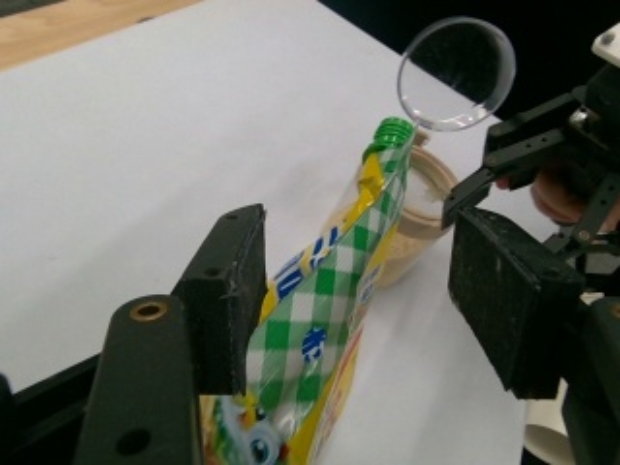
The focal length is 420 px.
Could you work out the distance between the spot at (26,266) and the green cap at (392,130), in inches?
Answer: 9.5 inches
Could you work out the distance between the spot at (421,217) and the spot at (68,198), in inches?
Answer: 9.8 inches
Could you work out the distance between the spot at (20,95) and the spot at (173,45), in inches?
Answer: 6.3 inches
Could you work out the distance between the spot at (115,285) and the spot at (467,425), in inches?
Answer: 10.5 inches
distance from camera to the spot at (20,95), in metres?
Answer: 0.343 metres
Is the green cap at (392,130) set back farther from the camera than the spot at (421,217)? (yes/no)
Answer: no
